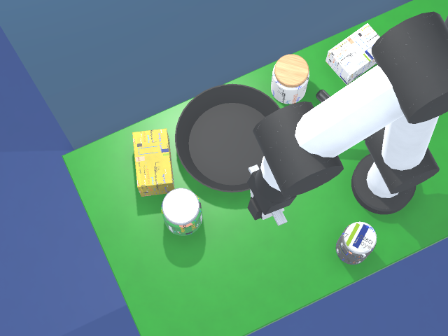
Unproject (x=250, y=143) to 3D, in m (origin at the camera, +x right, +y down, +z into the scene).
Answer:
(0.058, -0.052, 1.663)

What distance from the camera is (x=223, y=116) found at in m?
1.682

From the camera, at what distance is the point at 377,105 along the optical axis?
1.021 metres

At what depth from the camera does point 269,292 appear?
1.574 meters

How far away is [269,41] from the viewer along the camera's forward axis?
8.304 feet

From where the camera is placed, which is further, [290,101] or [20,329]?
[20,329]

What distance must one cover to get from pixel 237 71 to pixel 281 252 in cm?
115.1

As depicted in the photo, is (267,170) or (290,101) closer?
(267,170)

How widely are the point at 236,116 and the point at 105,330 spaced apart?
1.056m

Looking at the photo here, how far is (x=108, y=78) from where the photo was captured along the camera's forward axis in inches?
88.57

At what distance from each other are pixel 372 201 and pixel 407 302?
97.5 cm

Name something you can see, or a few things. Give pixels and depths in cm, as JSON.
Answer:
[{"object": "jar", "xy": [356, 243], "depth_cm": 148.5}]

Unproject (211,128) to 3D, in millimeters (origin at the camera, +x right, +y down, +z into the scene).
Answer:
(-28, -85, 1674)

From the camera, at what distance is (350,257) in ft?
5.000

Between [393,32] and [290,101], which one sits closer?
[393,32]

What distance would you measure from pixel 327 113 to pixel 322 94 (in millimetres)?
612

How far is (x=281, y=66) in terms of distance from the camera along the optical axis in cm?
161.0

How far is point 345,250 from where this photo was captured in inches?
59.34
